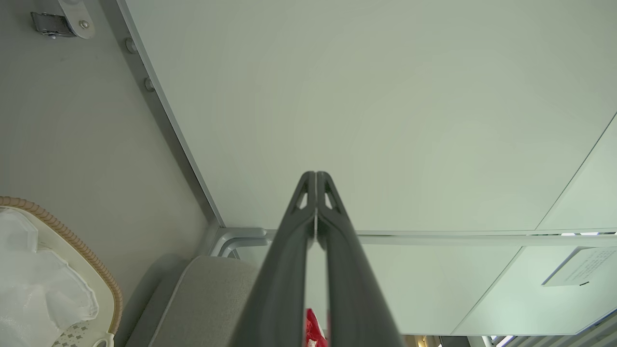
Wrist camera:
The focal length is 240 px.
Q1. quick check: the surface at 466,282 or the surface at 297,32 closer to cam?
A1. the surface at 297,32

Q2. Which one is deeper in the image, the surface at 282,108 or the surface at 110,316?
A2. the surface at 282,108

Q3. Tell me the distance from the camera to the surface at 140,310. In millimetres, please.
A3. 581 mm

Q4. How far back from the lens is the surface at 248,122? In millimetres, please.
A4. 620 mm

Q5. Are the camera and the surface at 181,228 separated by more than 1000 mm? Reply YES or NO.
A5. NO

Q6. Judging from the image, how far is the surface at 282,108 from the surface at 297,32? In millimetres, please.
A6. 176 mm

Q7. Say how far the surface at 466,282 is from the surface at 110,316. In millimetres, please.
A7. 1171 mm

